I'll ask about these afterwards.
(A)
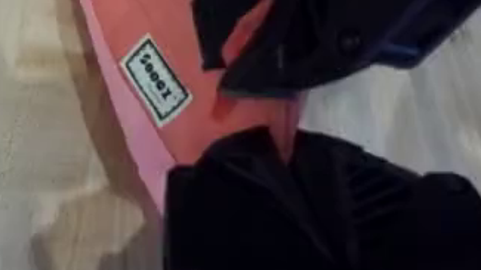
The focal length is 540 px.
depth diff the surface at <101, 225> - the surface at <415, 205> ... 8.3 centimetres
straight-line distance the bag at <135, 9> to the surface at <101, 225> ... 9.7 centimetres
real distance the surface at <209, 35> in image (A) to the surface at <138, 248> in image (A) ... 10.1 centimetres
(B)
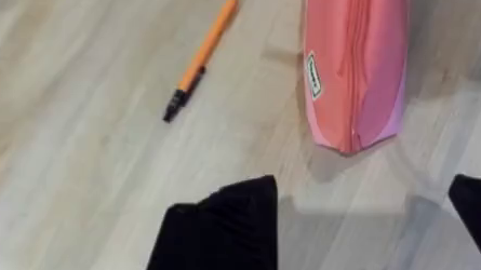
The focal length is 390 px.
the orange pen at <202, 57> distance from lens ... 39.4 centimetres
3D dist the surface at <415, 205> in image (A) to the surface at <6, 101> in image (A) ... 18.9 centimetres
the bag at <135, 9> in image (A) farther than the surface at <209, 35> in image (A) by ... 3.1 centimetres
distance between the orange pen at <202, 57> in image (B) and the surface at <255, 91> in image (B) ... 6.3 centimetres
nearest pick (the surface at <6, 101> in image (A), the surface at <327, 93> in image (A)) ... the surface at <6, 101> in image (A)
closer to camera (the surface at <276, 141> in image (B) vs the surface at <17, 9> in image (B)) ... the surface at <276, 141> in image (B)
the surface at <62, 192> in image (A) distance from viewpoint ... 23.7 centimetres
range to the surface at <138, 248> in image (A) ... 23.8 centimetres
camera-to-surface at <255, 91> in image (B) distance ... 37.8 centimetres
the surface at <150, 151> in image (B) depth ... 38.2 centimetres
